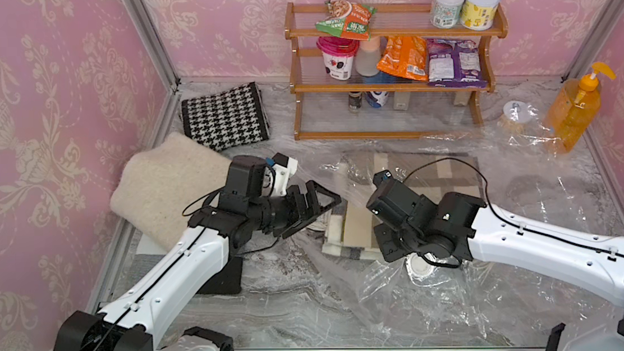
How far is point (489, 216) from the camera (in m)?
0.544
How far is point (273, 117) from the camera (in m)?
1.142
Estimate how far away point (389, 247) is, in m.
0.711
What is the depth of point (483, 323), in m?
0.803
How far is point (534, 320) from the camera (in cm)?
81.1
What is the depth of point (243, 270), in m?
0.879
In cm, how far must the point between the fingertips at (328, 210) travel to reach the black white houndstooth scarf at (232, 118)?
41.8
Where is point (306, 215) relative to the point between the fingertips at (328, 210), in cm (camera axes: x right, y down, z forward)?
-3.4, -1.2, -9.4
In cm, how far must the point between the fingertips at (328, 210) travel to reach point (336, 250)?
12.0
